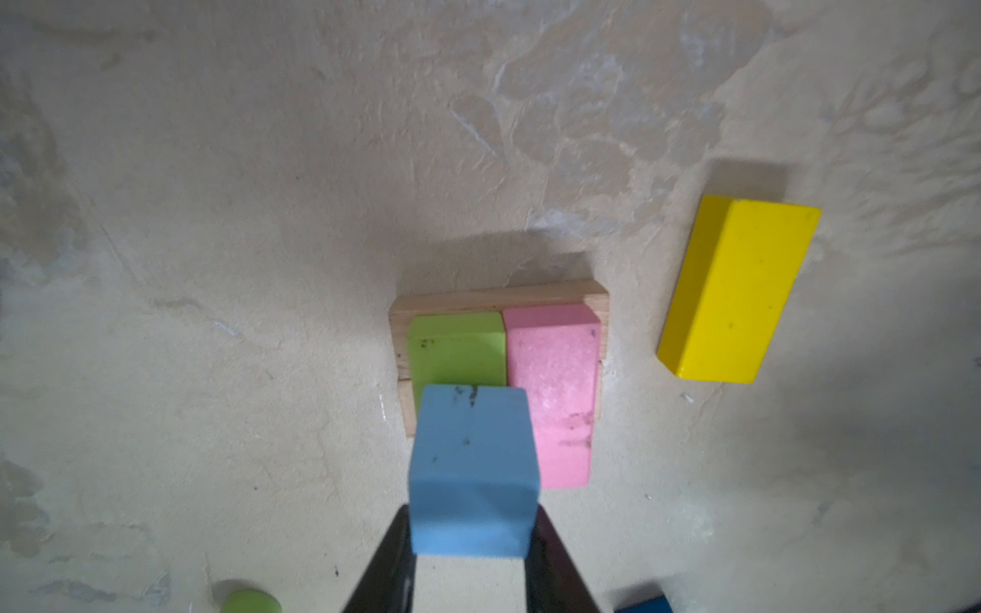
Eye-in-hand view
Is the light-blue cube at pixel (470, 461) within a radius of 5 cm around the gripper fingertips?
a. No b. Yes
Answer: b.
